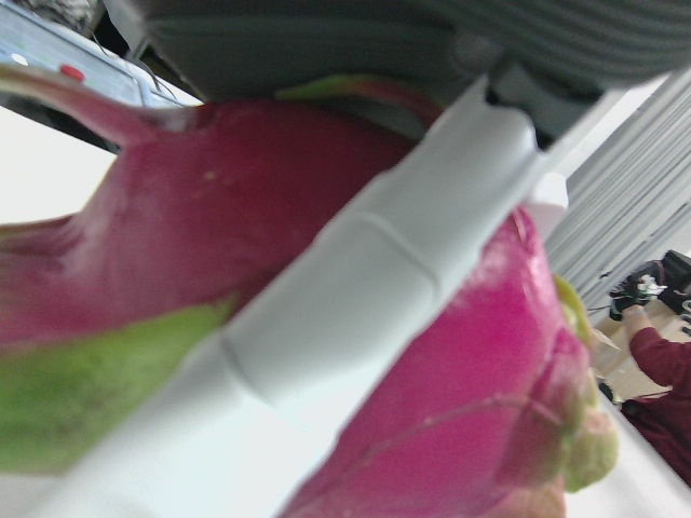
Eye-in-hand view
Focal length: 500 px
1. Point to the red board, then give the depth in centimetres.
I don't see any red board in this image.
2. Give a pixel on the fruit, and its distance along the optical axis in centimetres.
(270, 237), 8.5 centimeters
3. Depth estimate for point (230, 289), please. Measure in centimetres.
Somewhere near 8.4 centimeters.
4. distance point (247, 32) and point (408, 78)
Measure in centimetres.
It comes to 2.9 centimeters.
